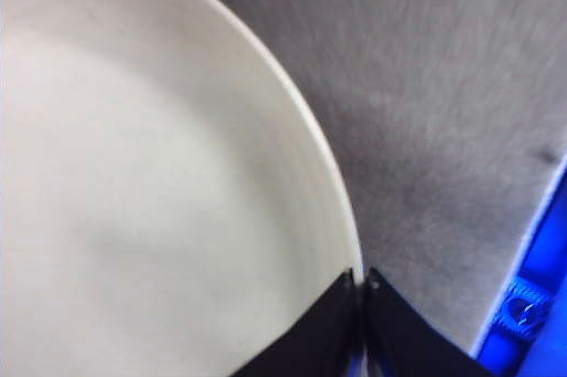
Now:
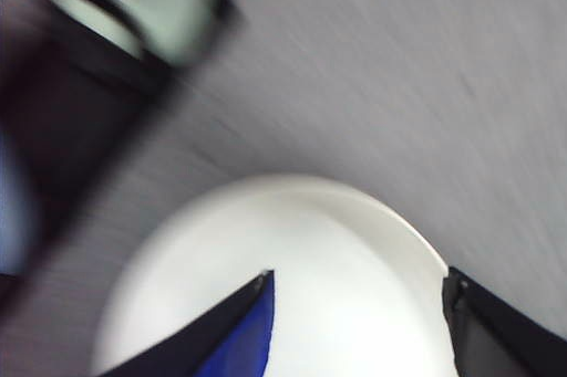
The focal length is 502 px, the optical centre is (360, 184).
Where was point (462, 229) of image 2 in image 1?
[362, 16]
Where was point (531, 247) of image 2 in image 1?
[471, 24]
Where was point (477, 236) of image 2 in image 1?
[387, 22]
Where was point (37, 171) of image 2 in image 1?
out of view
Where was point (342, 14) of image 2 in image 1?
out of view
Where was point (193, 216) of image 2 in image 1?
out of view
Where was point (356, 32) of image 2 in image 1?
out of view
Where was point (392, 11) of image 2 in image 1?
out of view
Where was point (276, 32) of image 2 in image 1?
out of view
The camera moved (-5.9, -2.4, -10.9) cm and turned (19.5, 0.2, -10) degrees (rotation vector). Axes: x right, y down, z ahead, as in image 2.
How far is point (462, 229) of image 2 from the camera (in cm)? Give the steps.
In image 1: (362, 16)
Lens distortion: small
Without the rotation = (362, 16) rotated by (-19.5, -0.2, 10) degrees = (373, 194)
Parallax in x = 373 - 462 = -89 px
Pixels from centre = 373 - 360 = 13 px
Depth = (focal length * move right - pixels from centre * move ahead) / parallax = (502 * (-5.9) - 13 * (-10.9)) / (-89) = (-2961.8 - (-141.7)) / (-89) = -2820.1 / (-89) = 31.7 cm
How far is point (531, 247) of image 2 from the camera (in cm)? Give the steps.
In image 1: (471, 24)
Lens distortion: small
Without the rotation = (471, 24) rotated by (-19.5, -0.2, 10) degrees = (475, 220)
Parallax in x = 475 - 531 = -56 px
Pixels from centre = 475 - 360 = 115 px
Depth = (focal length * move right - pixels from centre * move ahead) / parallax = (502 * (-5.9) - 115 * (-10.9)) / (-56) = (-2961.8 - (-1253.5)) / (-56) = -1708.3 / (-56) = 30.5 cm
